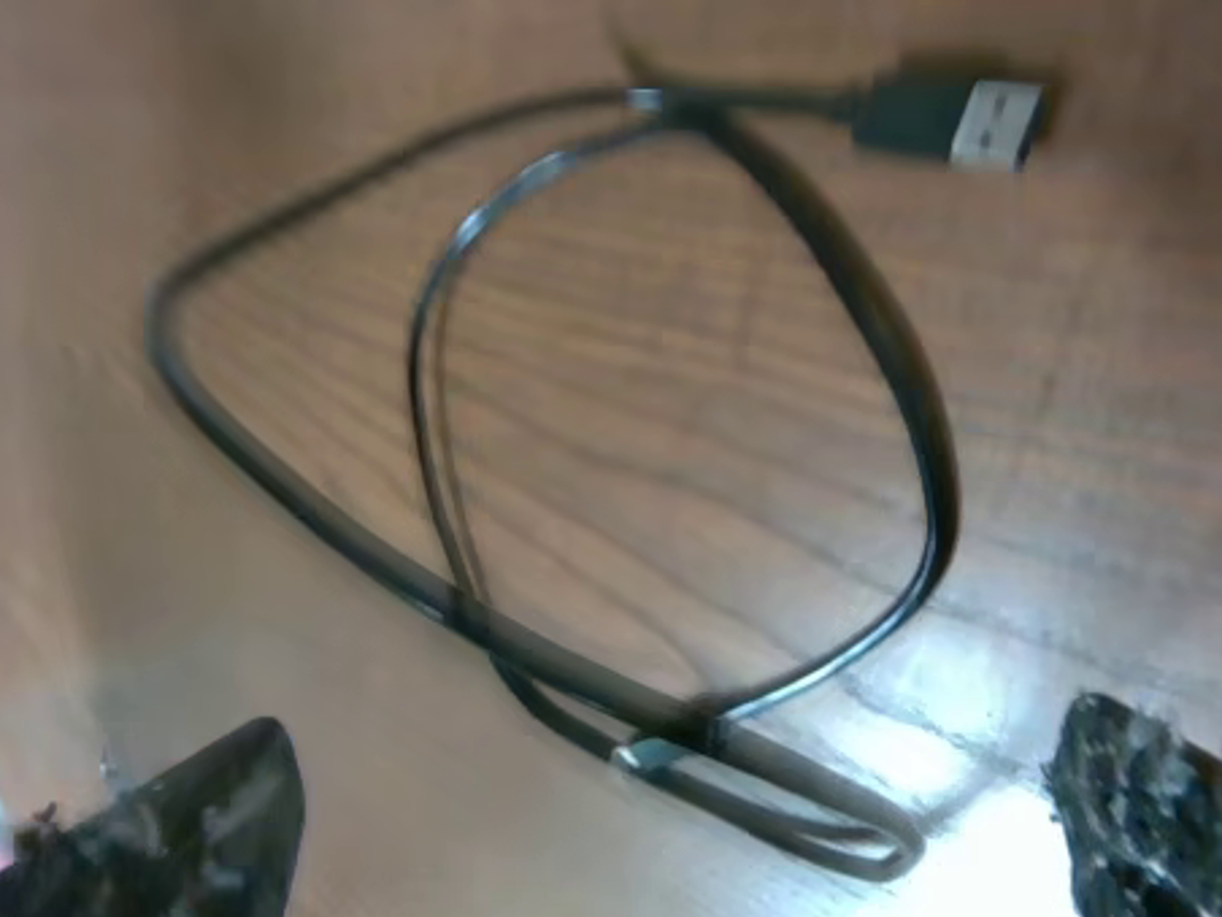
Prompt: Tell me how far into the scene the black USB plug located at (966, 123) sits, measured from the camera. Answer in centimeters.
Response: From where the picture was taken, the black USB plug located at (966, 123) is about 16.0 cm away.

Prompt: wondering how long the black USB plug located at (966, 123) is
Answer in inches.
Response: The estimated length of the black USB plug located at (966, 123) is 1.4 in.

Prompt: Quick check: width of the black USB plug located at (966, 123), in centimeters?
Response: The black USB plug located at (966, 123) is roughly 1.4 cm across.

